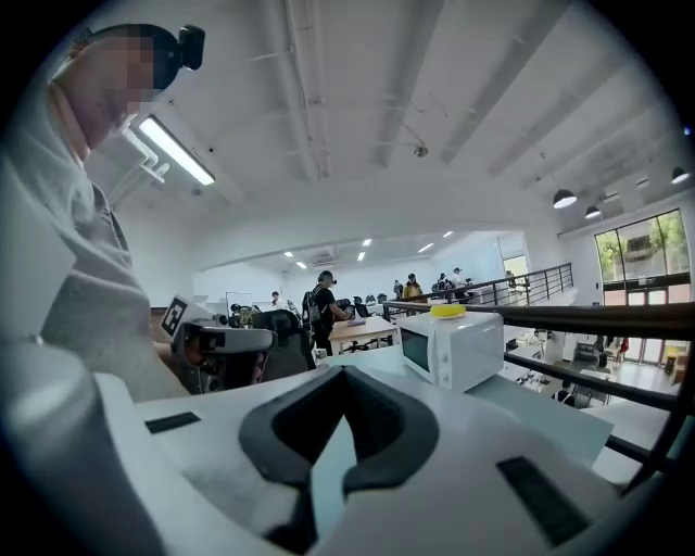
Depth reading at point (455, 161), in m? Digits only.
2.60

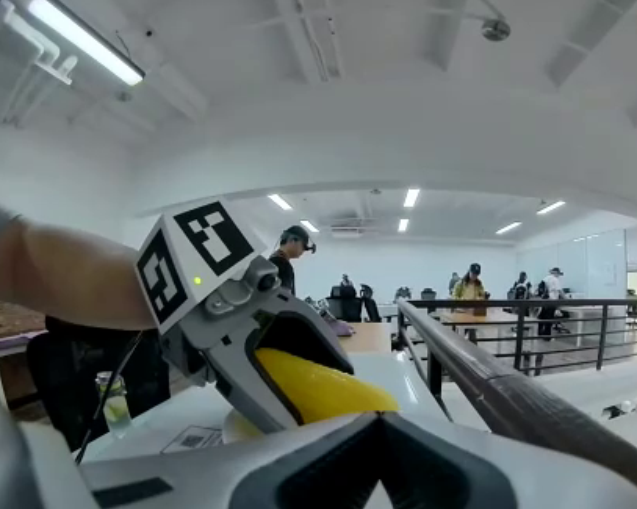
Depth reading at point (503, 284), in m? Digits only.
4.18

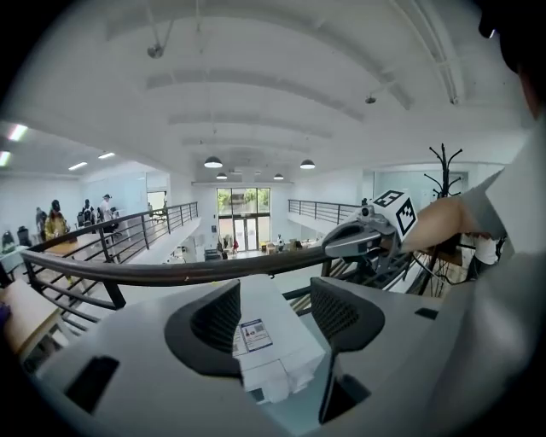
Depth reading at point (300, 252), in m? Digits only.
0.62

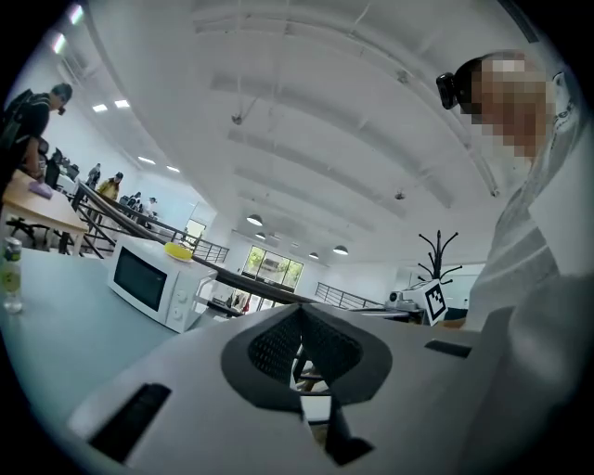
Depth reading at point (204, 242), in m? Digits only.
4.64

